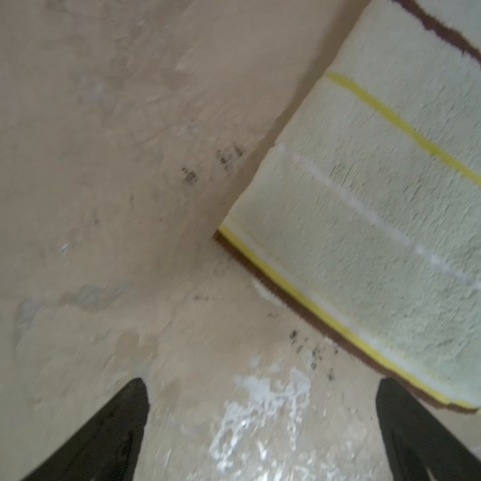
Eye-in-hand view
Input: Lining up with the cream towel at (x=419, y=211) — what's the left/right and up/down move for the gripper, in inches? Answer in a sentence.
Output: To face the cream towel at (x=419, y=211) head-on, the hand should translate 3.4 inches right and 1.3 inches up.
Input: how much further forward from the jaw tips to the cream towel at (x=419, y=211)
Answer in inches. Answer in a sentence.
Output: Along the tool axis, the cream towel at (x=419, y=211) sits beyond the tool tip by 3.1 inches.
